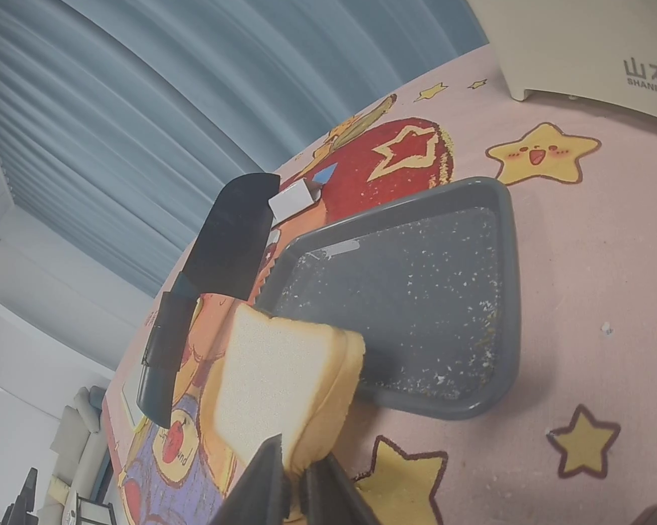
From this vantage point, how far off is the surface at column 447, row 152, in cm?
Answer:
17.5 centimeters
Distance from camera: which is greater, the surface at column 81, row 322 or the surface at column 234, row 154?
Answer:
the surface at column 81, row 322
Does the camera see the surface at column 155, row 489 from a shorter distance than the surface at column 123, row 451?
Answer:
yes
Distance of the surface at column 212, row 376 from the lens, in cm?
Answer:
18.7 centimeters
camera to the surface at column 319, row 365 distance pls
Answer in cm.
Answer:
7.7 centimeters
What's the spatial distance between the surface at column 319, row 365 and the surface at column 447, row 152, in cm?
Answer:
17.1 centimeters
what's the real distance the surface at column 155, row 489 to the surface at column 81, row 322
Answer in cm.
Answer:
387.6 centimeters
